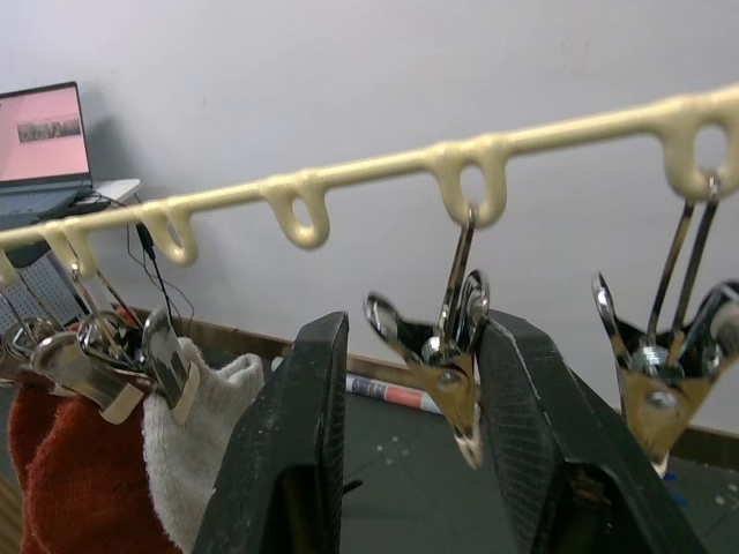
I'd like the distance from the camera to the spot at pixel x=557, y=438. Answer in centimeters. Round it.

6 cm

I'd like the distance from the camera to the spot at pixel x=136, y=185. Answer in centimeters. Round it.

95 cm

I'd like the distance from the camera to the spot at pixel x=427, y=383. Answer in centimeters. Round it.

11 cm

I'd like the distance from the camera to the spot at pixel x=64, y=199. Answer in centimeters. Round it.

92 cm

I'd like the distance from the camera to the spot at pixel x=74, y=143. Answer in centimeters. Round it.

95 cm

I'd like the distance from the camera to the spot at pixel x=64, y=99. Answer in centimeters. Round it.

94 cm

